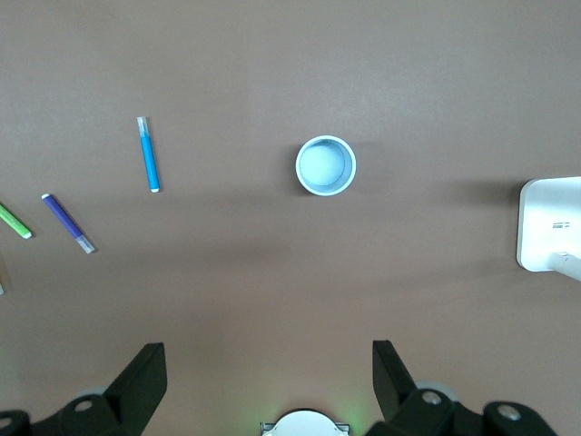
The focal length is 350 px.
**Depth reading at the point at (309, 23)? Round it.**
57 cm.

**For this image, determine the depth of the point at (173, 314). Round it.**
70 cm.

**Work out how far the point at (446, 172) is from the point at (50, 118). Round it.**
71 cm.

**From the camera, how far is the point at (50, 118)? Round it.**
62 cm.

